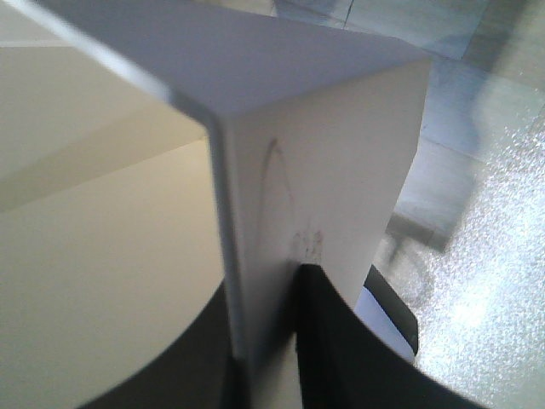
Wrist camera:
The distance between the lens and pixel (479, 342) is 63.8 cm.
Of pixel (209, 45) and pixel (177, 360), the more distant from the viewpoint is pixel (209, 45).
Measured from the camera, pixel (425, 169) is 70.6 cm away.
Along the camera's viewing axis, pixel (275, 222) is 9.7 cm out.
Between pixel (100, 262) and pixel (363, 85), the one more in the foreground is pixel (363, 85).
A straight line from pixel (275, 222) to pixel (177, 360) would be 3.5 cm long.
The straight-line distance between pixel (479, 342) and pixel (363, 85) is 63.5 cm.
